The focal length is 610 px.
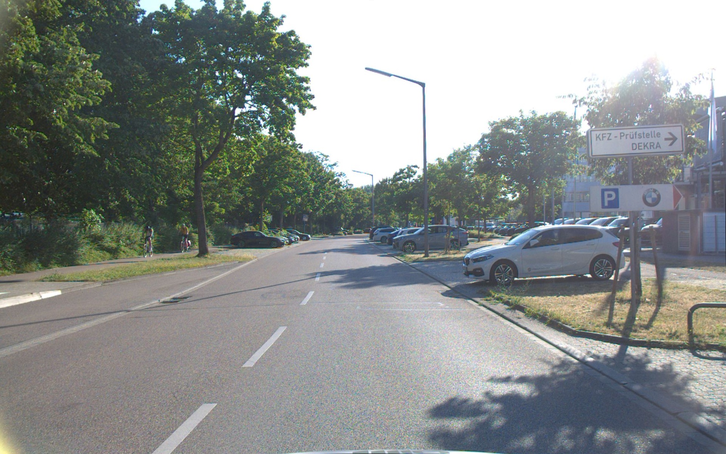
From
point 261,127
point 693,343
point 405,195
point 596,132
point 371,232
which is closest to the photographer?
point 693,343

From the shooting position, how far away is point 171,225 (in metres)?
48.6

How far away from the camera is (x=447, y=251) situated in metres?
32.4

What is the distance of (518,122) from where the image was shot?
36324 millimetres

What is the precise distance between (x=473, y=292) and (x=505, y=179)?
23.6 meters

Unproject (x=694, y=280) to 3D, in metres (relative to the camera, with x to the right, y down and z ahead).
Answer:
(7.98, 1.33, 14.95)

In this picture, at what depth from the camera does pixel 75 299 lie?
1508cm

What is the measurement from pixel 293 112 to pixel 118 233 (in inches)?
491

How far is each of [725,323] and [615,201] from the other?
5983 centimetres

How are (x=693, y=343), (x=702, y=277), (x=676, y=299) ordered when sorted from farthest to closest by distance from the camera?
(x=702, y=277), (x=676, y=299), (x=693, y=343)

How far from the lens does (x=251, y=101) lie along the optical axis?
3366 cm

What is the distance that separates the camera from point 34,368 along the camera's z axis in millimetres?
7536

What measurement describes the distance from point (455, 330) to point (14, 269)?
18.8 meters

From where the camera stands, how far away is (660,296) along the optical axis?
1168 centimetres

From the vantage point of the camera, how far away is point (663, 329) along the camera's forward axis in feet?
28.4

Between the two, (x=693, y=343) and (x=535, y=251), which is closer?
(x=693, y=343)

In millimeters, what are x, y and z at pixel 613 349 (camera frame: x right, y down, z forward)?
(3146, 1544, 7865)

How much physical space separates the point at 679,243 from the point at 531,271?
45.9 ft

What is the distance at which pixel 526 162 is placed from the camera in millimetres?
34023

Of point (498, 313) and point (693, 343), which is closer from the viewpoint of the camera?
point (693, 343)

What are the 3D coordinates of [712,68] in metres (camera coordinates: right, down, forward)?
(6.84, -2.93, 12.13)

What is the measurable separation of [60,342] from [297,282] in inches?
389

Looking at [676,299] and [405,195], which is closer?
[676,299]
